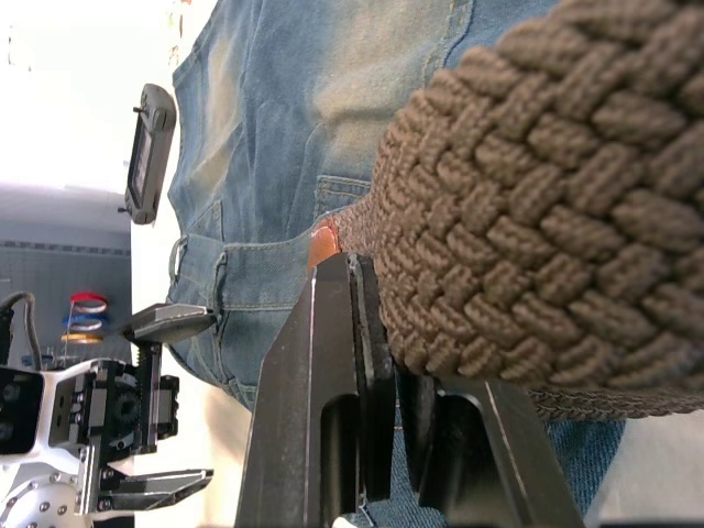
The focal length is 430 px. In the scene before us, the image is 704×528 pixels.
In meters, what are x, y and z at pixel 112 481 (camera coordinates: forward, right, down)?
(0.216, -0.120, 0.112)

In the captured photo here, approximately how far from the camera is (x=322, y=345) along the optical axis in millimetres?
63

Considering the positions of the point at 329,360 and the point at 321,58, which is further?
the point at 321,58

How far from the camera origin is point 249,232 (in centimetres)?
32.1

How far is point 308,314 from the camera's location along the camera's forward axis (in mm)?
68

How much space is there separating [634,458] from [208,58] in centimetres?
48.1

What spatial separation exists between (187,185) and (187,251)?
0.080 meters

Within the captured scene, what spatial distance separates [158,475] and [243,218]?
0.184 metres

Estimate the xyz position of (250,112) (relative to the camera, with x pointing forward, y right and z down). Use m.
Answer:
(0.303, -0.071, -0.103)

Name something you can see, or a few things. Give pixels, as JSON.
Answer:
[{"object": "woven strap", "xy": [550, 197]}]

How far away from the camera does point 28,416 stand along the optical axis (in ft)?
0.727

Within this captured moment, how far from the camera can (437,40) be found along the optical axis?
0.635 feet

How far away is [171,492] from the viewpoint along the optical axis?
8.15 inches

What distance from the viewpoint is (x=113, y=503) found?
0.693 ft

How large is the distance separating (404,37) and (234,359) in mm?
215

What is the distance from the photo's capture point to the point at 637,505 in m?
0.127

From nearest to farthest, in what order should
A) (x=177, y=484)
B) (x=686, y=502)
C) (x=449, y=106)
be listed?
(x=449, y=106) → (x=686, y=502) → (x=177, y=484)

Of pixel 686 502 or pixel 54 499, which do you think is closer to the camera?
pixel 686 502
